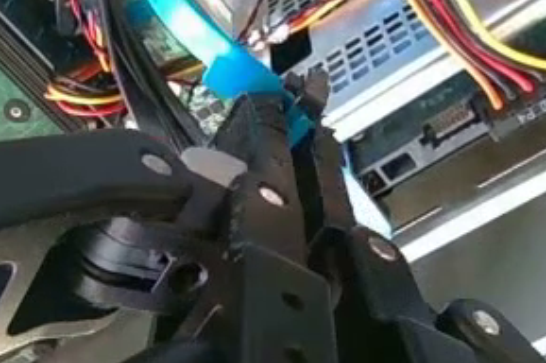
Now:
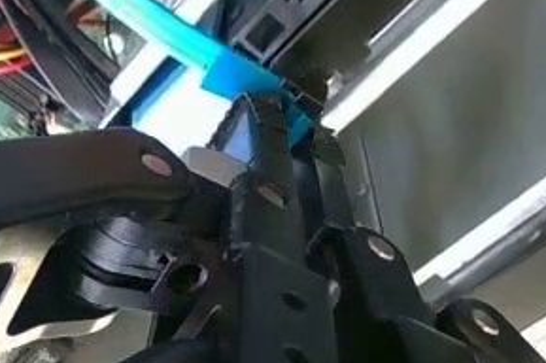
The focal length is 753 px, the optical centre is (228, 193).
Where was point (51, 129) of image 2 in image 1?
hidden
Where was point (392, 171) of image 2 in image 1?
hidden
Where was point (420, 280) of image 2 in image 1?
out of view
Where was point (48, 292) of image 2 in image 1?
on the gripper
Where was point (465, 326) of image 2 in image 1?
on the gripper
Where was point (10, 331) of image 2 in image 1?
on the gripper
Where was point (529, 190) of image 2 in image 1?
out of view
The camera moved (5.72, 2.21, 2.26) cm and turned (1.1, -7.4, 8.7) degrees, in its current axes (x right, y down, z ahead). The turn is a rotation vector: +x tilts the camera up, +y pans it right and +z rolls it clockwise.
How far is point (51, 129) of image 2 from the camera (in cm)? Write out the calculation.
Match in image 1: hidden, so can't triangulate
Depth by eye ≈ 30.9 cm
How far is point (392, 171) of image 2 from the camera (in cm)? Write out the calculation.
Match in image 1: hidden, so can't triangulate
Depth by eye ≈ 26.1 cm
